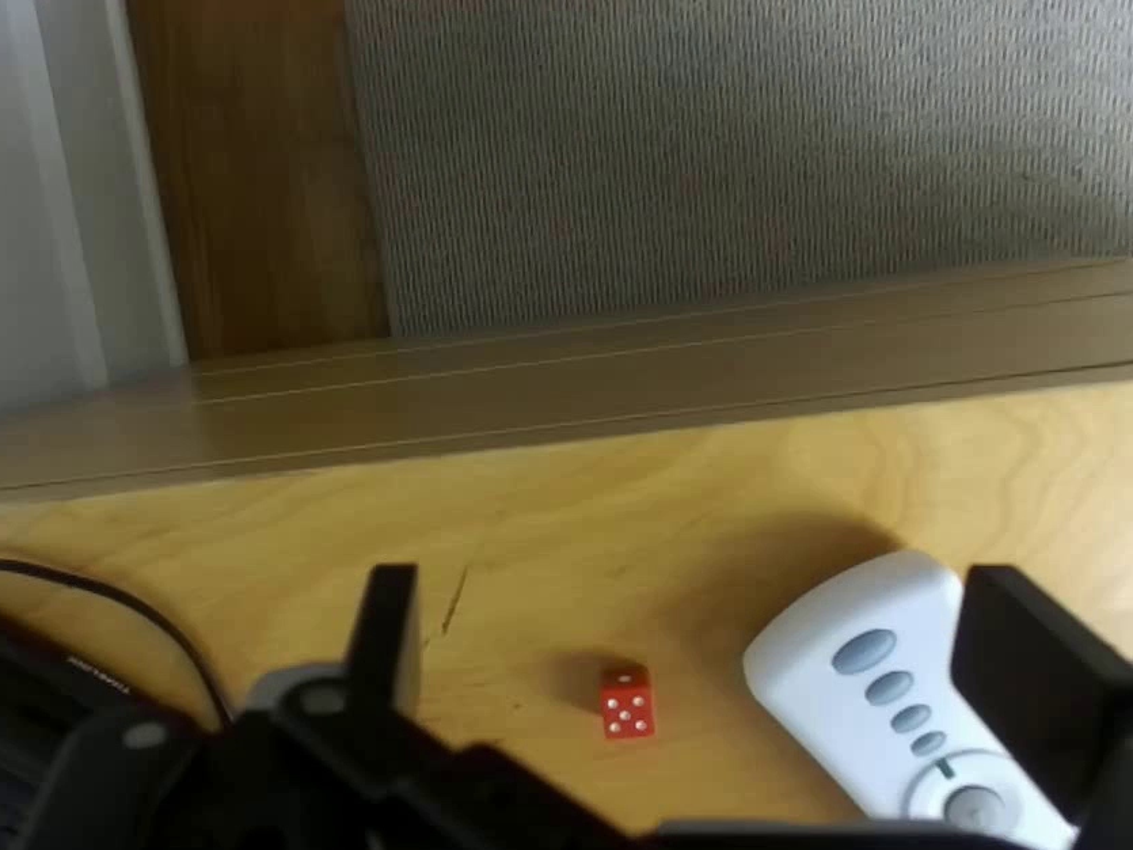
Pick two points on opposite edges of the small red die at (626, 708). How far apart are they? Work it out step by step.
Physical size: about 2.0 cm
Edge pixels: (623, 665), (629, 737)
Apparent size = sqrt((629 - 623)^2 + (737 - 665)^2) = 72 px
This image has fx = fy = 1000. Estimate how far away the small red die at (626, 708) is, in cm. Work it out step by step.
Distance = focal length * physical size / apparent size = 1000 * 2.0 / 72 = 27.8 cm
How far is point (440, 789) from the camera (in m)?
0.09
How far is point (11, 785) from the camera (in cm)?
27.2
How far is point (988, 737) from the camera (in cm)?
25.7
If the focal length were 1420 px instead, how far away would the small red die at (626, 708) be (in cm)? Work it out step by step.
Distance = focal length * physical size / apparent size = 1420 * 2.0 / 72 = 39.4 cm
